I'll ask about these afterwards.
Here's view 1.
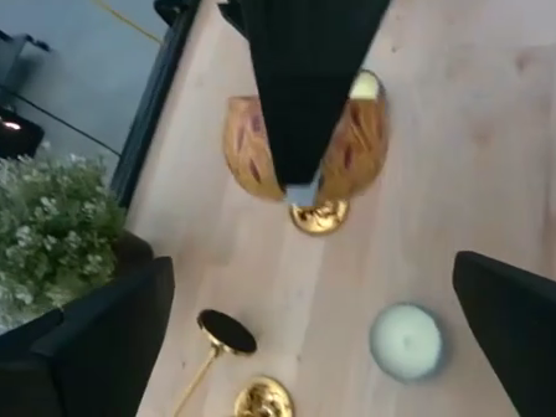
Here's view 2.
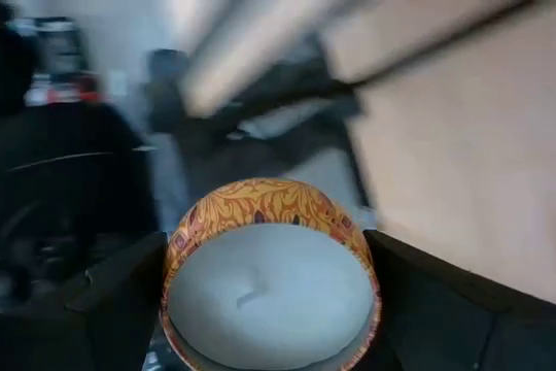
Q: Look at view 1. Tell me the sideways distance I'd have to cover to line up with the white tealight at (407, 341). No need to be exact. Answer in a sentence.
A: It's 10 cm right.
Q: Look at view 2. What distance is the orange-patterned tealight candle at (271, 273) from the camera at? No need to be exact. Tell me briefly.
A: Close to 9 cm.
